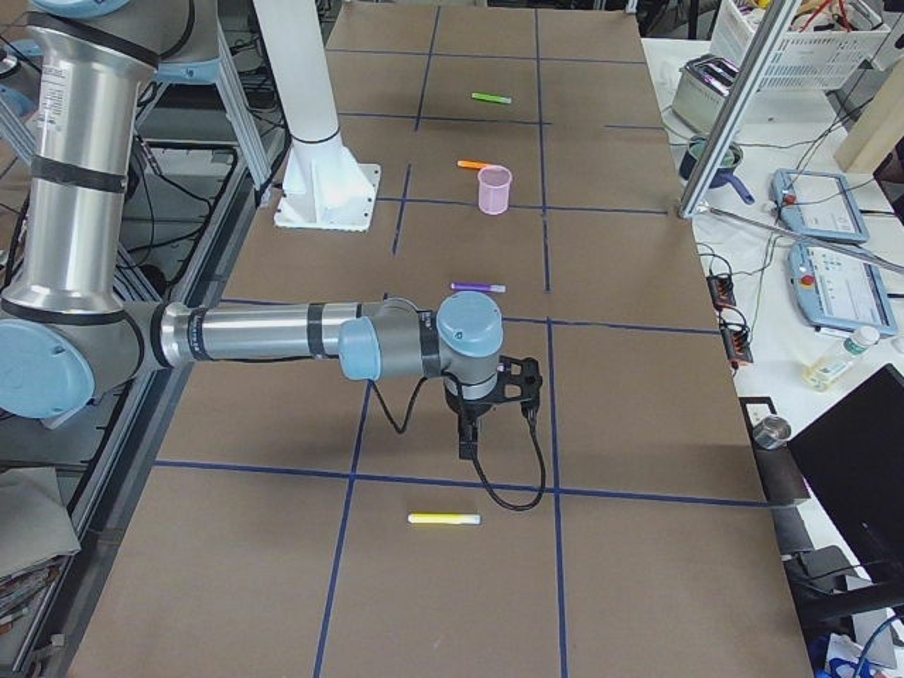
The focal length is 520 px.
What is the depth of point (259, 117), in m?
1.328
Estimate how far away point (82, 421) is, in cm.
187.6
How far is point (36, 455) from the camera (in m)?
1.810
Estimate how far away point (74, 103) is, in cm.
53.3
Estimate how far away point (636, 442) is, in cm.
106.6
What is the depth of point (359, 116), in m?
1.718
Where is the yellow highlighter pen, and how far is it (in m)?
(455, 519), 0.971 m
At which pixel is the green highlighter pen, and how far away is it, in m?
(482, 96), 1.778 m
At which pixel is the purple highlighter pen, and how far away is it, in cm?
(495, 287), 129.4 cm
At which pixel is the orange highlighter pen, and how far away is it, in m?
(461, 163), 1.572 m
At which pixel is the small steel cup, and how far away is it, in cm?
(771, 432), 109.0 cm
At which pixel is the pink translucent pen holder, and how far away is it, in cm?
(493, 187), 139.5 cm
